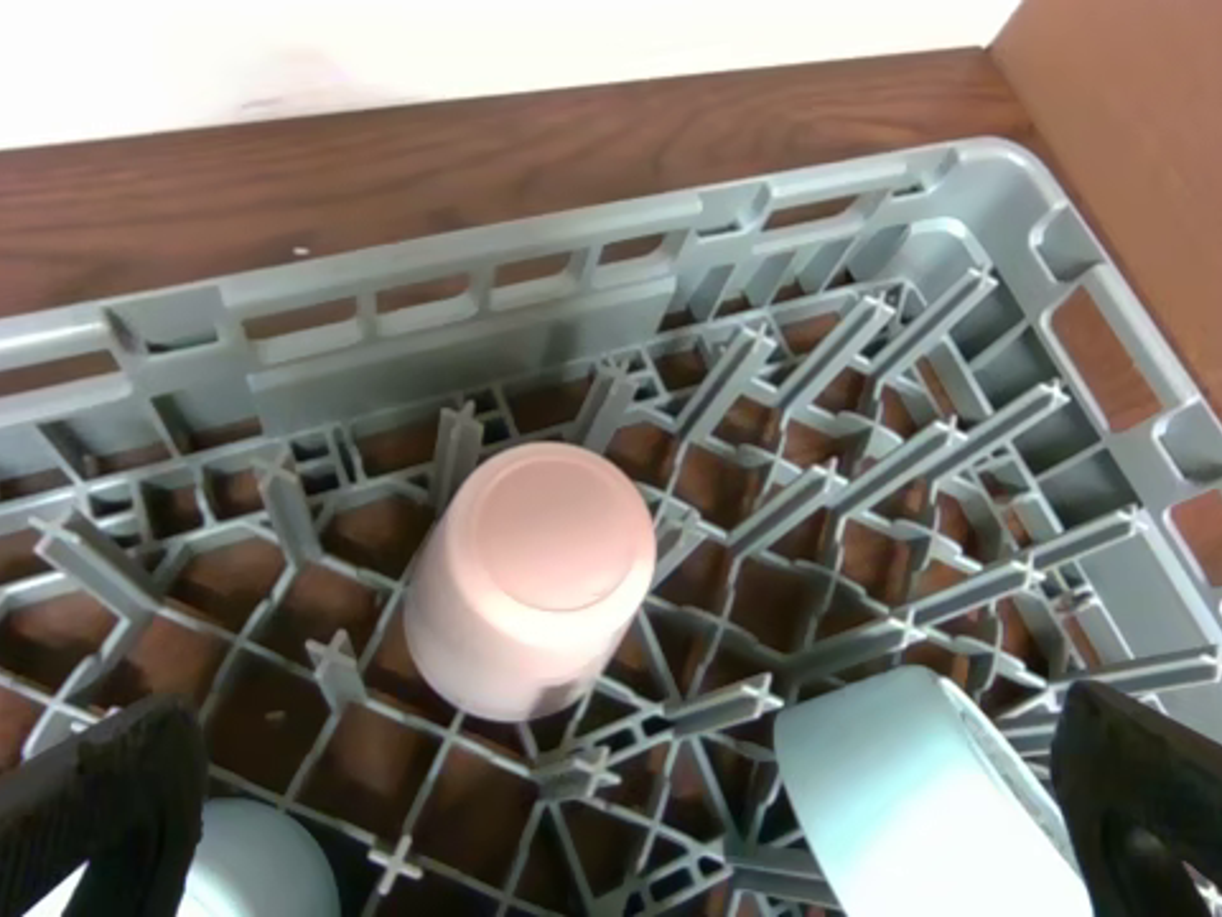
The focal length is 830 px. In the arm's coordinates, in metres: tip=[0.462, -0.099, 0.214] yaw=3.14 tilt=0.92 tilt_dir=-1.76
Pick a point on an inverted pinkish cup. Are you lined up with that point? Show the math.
Inverted pinkish cup: pixel (528, 574)
Going straight down, the gripper lands at: (487, 830)
Error right in the picture ≈ -0.002 m
Error up in the picture ≈ 0.057 m
Picture right, in the arm's axes = (cos(yaw), sin(yaw)) = (cos(3.14), sin(3.14)) = (-1.000, 0.002)
Picture up, in the arm's axes = (-sin(yaw), cos(yaw)) = (-0.002, -1.000)
Move = error right × picture right + error up × picture up = -0.002 × (-1.000, 0.002) + 0.057 × (-0.002, -1.000) = (0.002, -0.057) m
New position = tip + move = (0.462, -0.099) + (0.002, -0.057) = (0.464, -0.156) m
Distance to move = √(0.002² + (-0.057)²) = 0.057 m
Lined up (within 0.02 m)? 0.057 ≥ 0.02, so no
